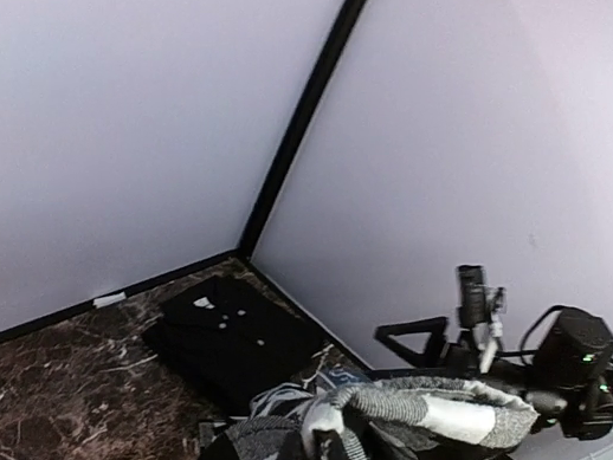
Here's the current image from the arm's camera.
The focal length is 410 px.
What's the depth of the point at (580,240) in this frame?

It's 22.4in away.

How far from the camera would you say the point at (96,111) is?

Maybe 18.3in.

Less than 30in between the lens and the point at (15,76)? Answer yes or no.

Yes.

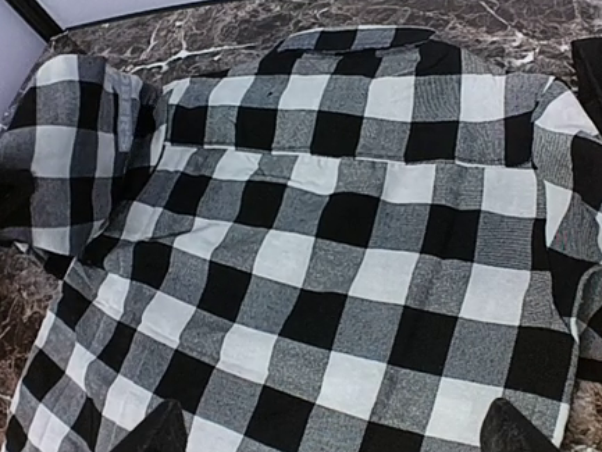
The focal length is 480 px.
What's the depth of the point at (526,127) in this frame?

It's 12.4in away.

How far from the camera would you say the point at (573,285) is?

Maybe 10.0in.

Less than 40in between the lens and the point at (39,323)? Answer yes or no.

Yes.

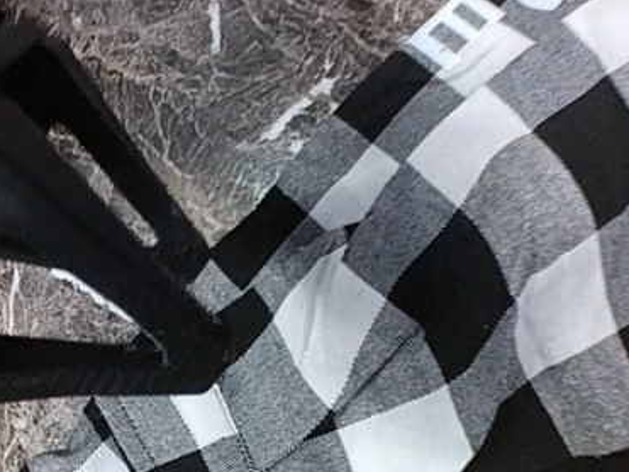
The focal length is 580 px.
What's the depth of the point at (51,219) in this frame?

It's 3.5in away.

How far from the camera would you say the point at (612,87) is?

Maybe 6.7in.

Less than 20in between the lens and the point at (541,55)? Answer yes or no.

Yes.

